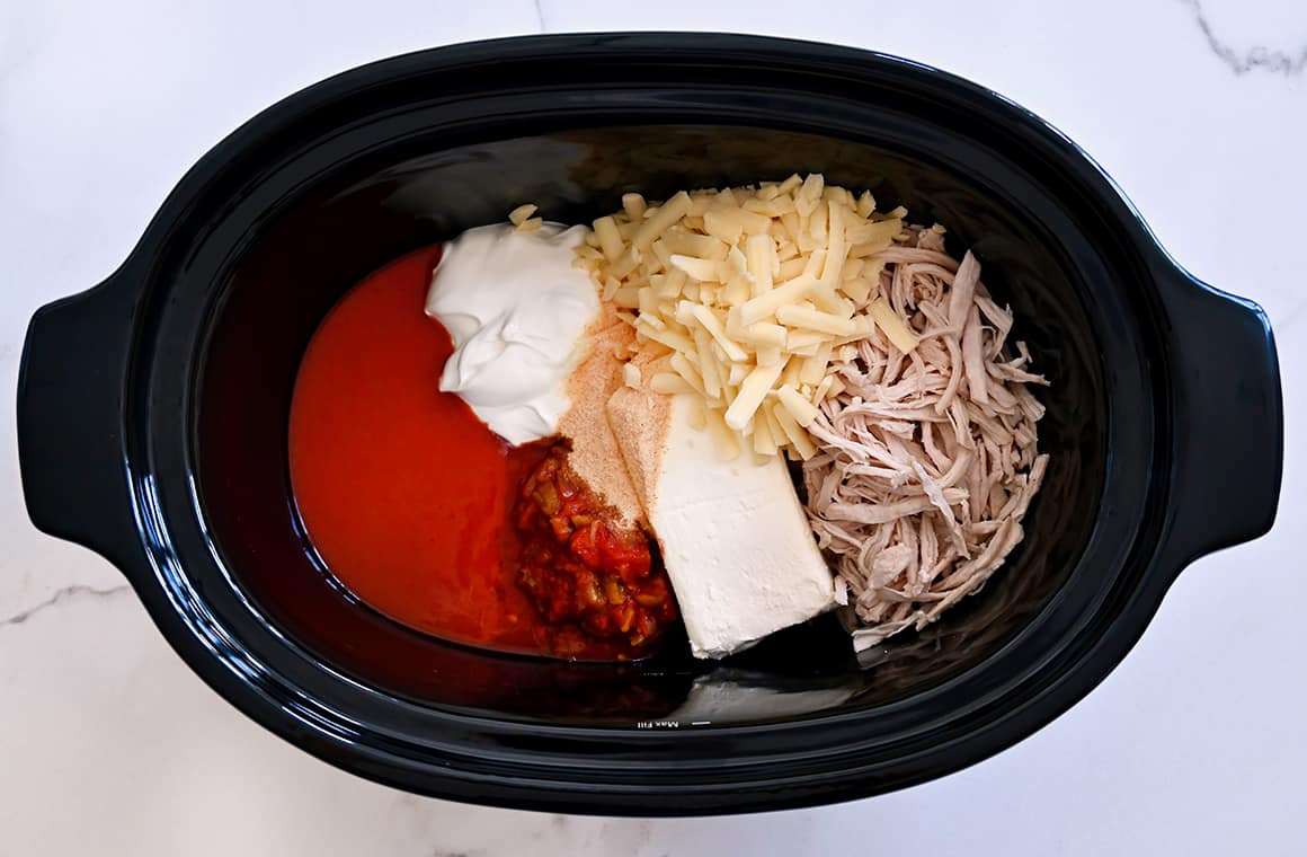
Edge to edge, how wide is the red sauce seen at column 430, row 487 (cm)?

Approximately 9.6 centimeters.

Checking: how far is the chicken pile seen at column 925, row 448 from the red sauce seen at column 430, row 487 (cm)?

Around 18.8 centimeters, point to point.

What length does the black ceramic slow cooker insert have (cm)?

My estimate is 41.6 centimeters.

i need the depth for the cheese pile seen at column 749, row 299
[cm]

The depth is 52.5 centimeters.

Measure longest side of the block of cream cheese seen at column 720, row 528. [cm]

About 10.3 centimeters.

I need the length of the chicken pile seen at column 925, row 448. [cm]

It measures roughly 14.3 centimeters.

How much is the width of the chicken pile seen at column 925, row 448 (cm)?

I'd say 8.6 centimeters.

